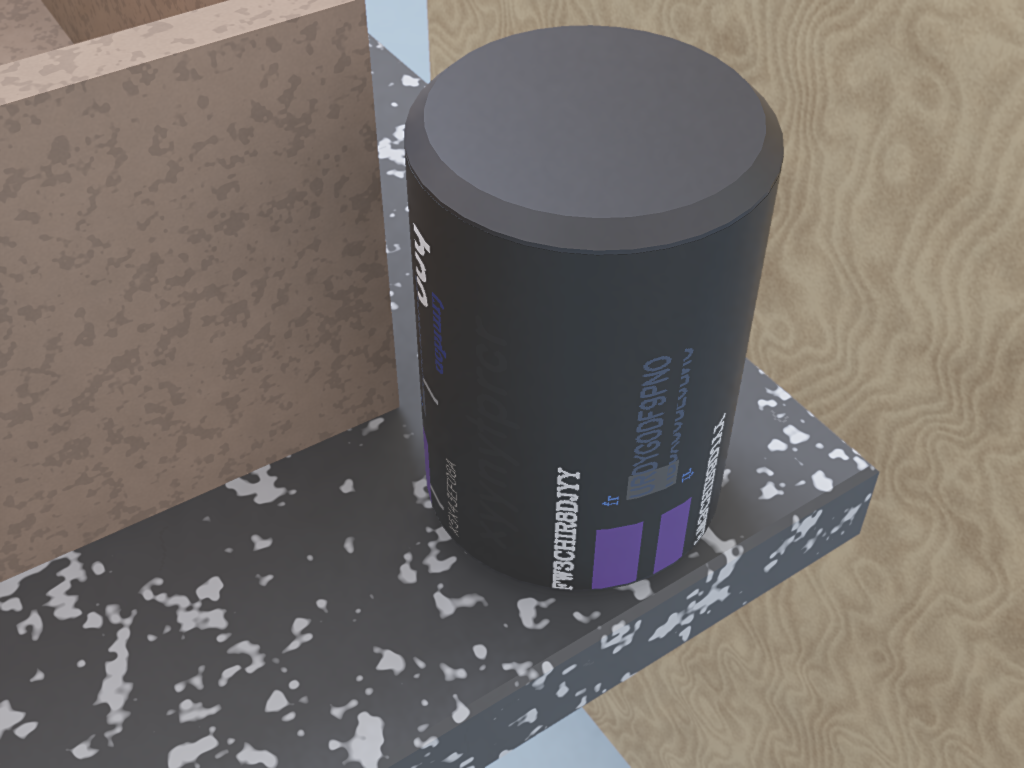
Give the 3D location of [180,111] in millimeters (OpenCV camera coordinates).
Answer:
(-65, -54, 249)

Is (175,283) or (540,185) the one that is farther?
(175,283)

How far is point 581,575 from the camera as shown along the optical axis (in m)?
0.290

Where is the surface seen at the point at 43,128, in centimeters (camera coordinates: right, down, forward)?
(-8.7, -4.7, 23.5)

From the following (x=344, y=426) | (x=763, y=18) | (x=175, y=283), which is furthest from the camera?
(x=763, y=18)

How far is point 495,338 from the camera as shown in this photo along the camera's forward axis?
0.244 m

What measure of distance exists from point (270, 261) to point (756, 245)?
110 mm

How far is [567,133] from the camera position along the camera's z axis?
0.240 metres

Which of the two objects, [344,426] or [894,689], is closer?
[344,426]

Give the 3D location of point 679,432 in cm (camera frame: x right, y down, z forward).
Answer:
(3.5, 1.0, 26.4)

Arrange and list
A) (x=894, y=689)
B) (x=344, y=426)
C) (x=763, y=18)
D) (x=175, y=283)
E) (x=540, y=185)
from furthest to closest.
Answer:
(x=894, y=689), (x=763, y=18), (x=344, y=426), (x=175, y=283), (x=540, y=185)

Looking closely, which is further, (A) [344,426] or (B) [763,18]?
(B) [763,18]

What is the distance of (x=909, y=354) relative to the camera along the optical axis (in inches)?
26.87

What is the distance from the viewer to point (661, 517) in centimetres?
28.2

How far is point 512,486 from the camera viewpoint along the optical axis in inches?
10.74

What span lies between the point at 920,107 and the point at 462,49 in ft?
1.458

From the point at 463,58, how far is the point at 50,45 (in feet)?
0.876

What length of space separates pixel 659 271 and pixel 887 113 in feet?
1.452

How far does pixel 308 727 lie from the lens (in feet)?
0.900

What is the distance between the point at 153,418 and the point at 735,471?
145mm

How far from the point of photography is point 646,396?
0.822 ft

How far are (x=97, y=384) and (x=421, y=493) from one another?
0.277 ft

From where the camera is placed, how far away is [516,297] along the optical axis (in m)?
0.234
